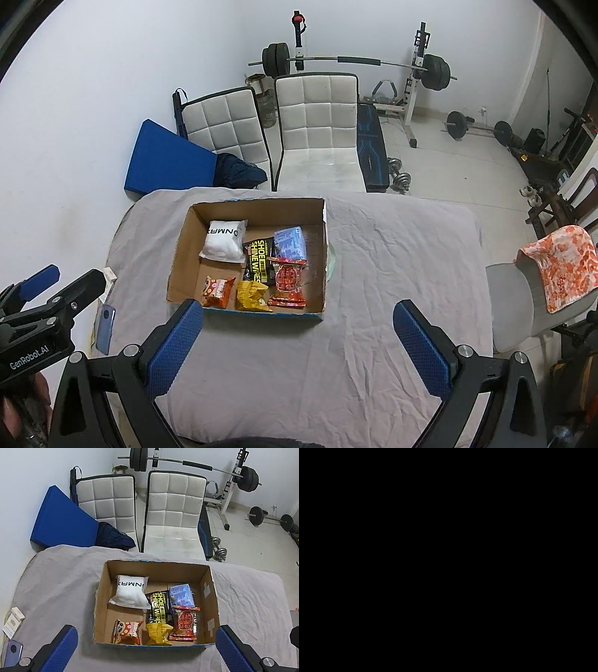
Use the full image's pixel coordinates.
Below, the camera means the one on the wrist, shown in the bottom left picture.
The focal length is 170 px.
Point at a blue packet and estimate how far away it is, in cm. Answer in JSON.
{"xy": [181, 595], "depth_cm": 54.3}
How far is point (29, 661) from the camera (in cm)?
6.4
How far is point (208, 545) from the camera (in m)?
1.578
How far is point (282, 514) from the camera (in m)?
2.115
